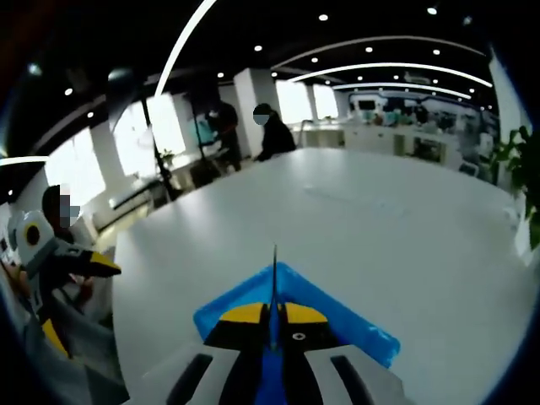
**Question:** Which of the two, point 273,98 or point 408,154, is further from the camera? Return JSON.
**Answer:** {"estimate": "point 273,98"}

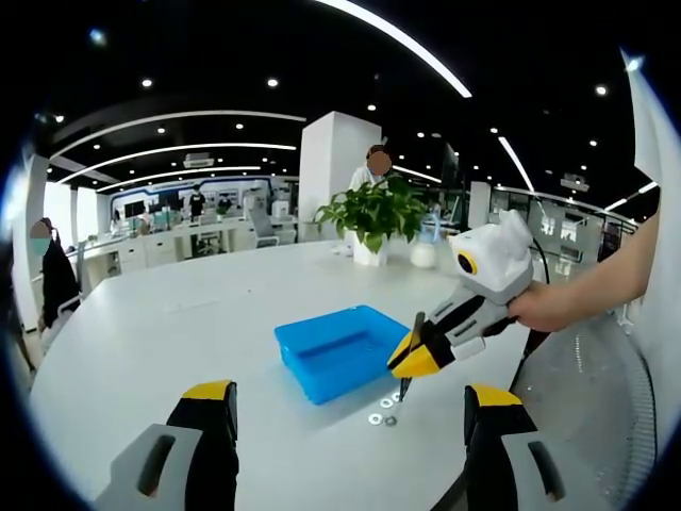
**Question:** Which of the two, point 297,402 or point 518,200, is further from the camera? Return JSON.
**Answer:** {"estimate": "point 518,200"}

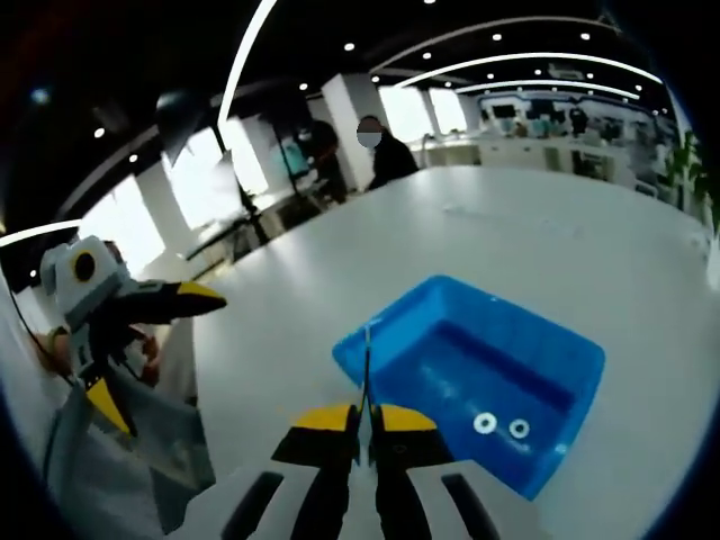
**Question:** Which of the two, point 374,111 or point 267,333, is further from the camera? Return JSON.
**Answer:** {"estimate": "point 374,111"}

